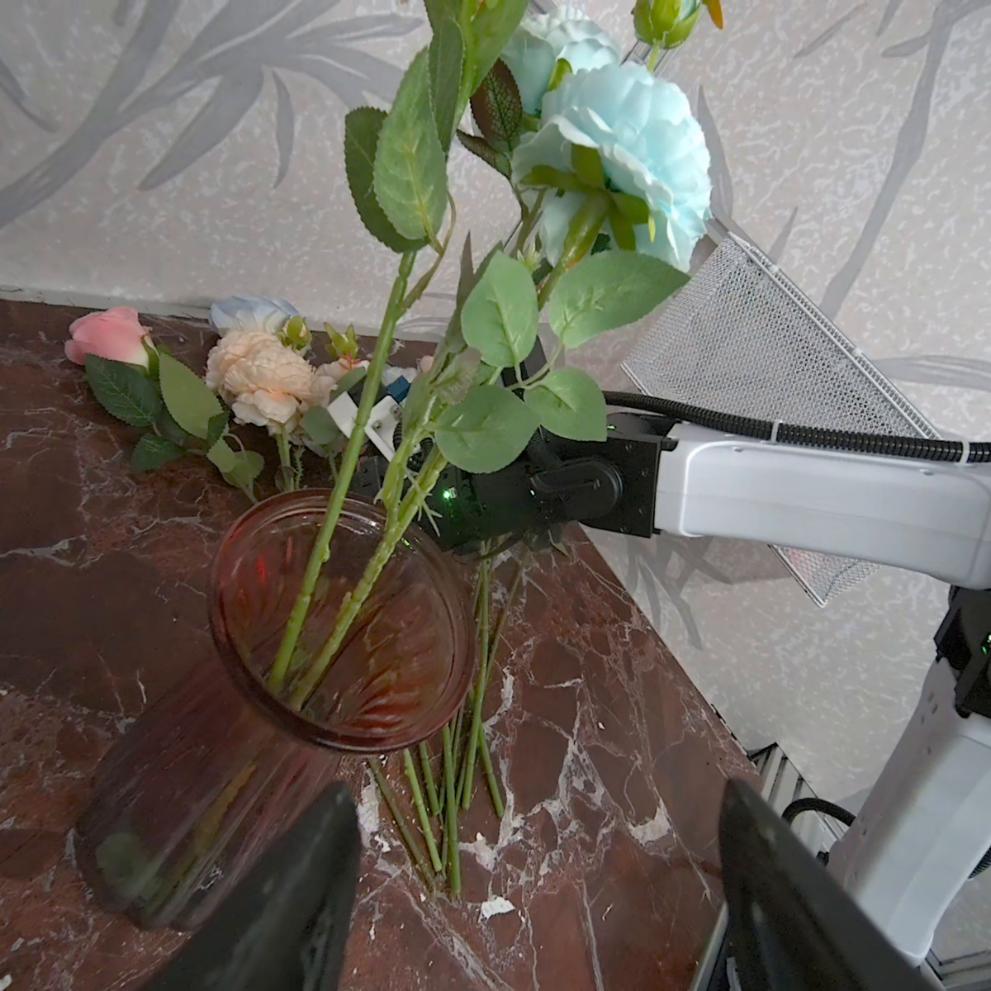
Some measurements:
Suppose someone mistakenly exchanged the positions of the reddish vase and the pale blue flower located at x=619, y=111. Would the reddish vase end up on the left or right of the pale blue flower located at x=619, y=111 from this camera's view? right
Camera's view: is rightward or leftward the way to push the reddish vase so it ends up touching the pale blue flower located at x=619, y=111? rightward
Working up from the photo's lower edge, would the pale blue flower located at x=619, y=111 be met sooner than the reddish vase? no
